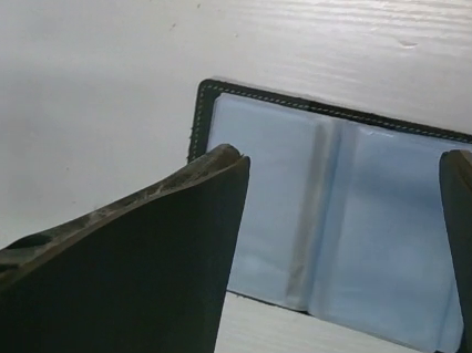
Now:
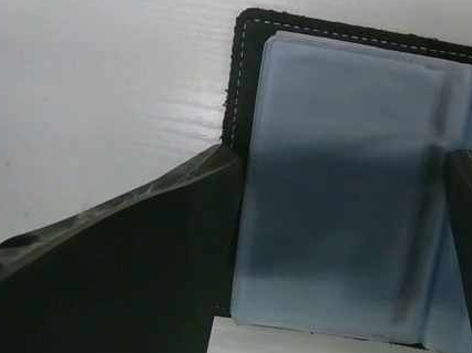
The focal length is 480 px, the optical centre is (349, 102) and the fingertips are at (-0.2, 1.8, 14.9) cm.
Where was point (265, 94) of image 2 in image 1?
[211, 131]
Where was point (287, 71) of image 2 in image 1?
[227, 118]
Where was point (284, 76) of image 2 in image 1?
[225, 122]
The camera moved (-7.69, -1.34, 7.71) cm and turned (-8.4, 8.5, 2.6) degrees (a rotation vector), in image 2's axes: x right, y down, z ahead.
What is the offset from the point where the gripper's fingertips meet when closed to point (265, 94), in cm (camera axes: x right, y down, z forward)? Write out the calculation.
Same point in image 1: (211, 131)
Lens distortion: small
With the camera's turn undone = (211, 131) rotated by (8.4, -8.5, -2.6) degrees = (130, 68)
Parallax in x = 130 - 265 = -135 px
Pixels from centre = 130 - 349 = -219 px
Depth = (focal length * move right - pixels from centre * move ahead) / parallax = (480 * (-7.69) - (-219) * 7.71) / (-135) = (-3691.2 - (-1688.49)) / (-135) = -2002.71 / (-135) = 14.8 cm
Right of the camera = (x - centre x) * depth / focal length = (265 - 349) * 14.8 / 480 = -2.6 cm
Down from the camera = (y - centre y) * depth / focal length = (94 - 102) * 14.8 / 480 = -0.2 cm
From the fingertips = (right, down, depth) - fingertips = (-2.6, -0.2, 14.8) - (-0.2, 1.8, 14.9) = (-2.4, -2.0, -0.1) cm
If I closed now, would that point be between the fingertips? maybe
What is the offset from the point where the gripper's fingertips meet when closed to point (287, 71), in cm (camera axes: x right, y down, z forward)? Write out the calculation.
Same point in image 1: (227, 118)
Lens distortion: small
With the camera's turn undone = (227, 118) rotated by (8.4, -8.5, -2.6) degrees = (146, 54)
Parallax in x = 146 - 287 = -141 px
Pixels from centre = 146 - 349 = -203 px
Depth = (focal length * move right - pixels from centre * move ahead) / parallax = (480 * (-7.69) - (-203) * 7.71) / (-141) = (-3691.2 - (-1565.13)) / (-141) = -2126.07 / (-141) = 15.1 cm
Right of the camera = (x - centre x) * depth / focal length = (287 - 349) * 15.1 / 480 = -2.0 cm
Down from the camera = (y - centre y) * depth / focal length = (71 - 102) * 15.1 / 480 = -1.0 cm
From the fingertips = (right, down, depth) - fingertips = (-2.0, -1.0, 15.1) - (-0.2, 1.8, 14.9) = (-1.8, -2.8, 0.2) cm
If I closed now, would that point be between the fingertips? no
